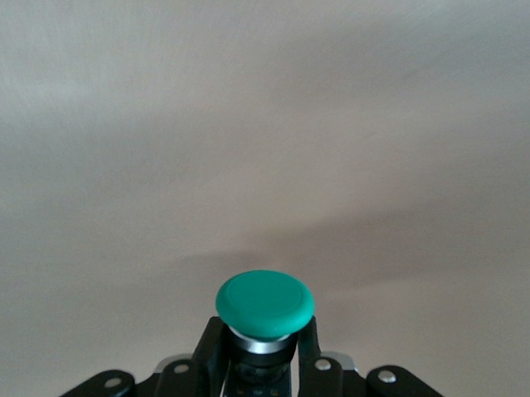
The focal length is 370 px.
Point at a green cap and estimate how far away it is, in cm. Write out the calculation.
Position in the image: (266, 303)
Opposite edges: (216, 305), (313, 305)
Apparent span = 313 − 216 = 97 px
Physical span ≈ 3.6 cm
Distance from the camera = focal length × physical span ÷ apparent span = 370 × 3.6 ÷ 97 = 13.7 cm
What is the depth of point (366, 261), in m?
0.204
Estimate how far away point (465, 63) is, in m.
0.169
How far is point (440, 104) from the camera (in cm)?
17.5
